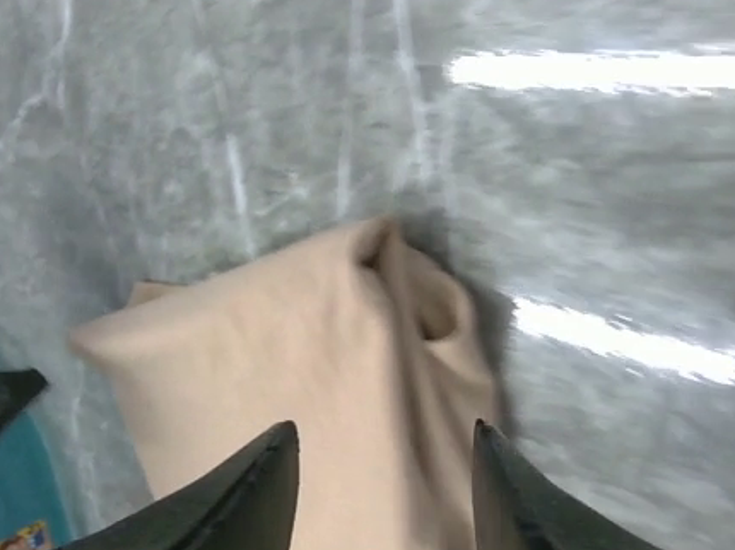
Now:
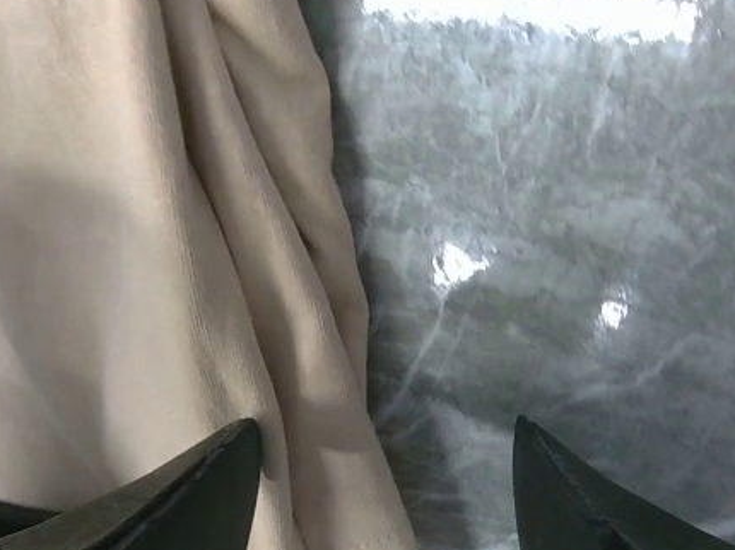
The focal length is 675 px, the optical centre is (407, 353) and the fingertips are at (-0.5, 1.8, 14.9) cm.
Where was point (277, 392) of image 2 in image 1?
out of view
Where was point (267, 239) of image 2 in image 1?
[457, 483]
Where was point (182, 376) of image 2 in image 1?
out of view
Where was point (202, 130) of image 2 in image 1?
[420, 420]
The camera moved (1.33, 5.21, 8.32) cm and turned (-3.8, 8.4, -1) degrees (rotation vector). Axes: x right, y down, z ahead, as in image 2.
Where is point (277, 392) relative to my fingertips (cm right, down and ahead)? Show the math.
Match in image 1: out of view, so can't triangulate
Depth ≈ 15.3 cm
Right of the camera = (x - centre x) × depth / focal length = (277 - 407) × 15.3 / 675 = -2.9 cm
Down from the camera = (y - centre y) × depth / focal length = (392 - 353) × 15.3 / 675 = 0.9 cm
From the fingertips = (right, down, depth) - fingertips = (-2.9, 0.9, 15.3) - (-0.5, 1.8, 14.9) = (-2.4, -0.9, 0.4) cm
Would the fingertips close on that exact spot? maybe
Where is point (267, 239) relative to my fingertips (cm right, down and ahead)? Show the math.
Match in image 1: (457, 483)
Lens distortion: small
Corrected for the turn = (457, 483) rotated by (3.8, -8.4, 1) degrees = (356, 437)
Disparity in y = 437 - 239 = 198 px
Pixels from centre = 437 - 353 = 84 px
Depth = (focal length × move down - pixels from centre × move ahead) / disparity = (675 × 5.21 - 84 × 8.32) / 198 = (3516.75 - 698.88) / 198 = 2817.87 / 198 = 14.2 cm
Right of the camera = (x - centre x) × depth / focal length = (267 - 407) × 14.2 / 675 = -2.9 cm
Down from the camera = (y - centre y) × depth / focal length = (239 - 353) × 14.2 / 675 = -2.4 cm
From the fingertips = (right, down, depth) - fingertips = (-2.9, -2.4, 14.2) - (-0.5, 1.8, 14.9) = (-2.4, -4.2, -0.7) cm
Would the fingertips close on that exact spot? no
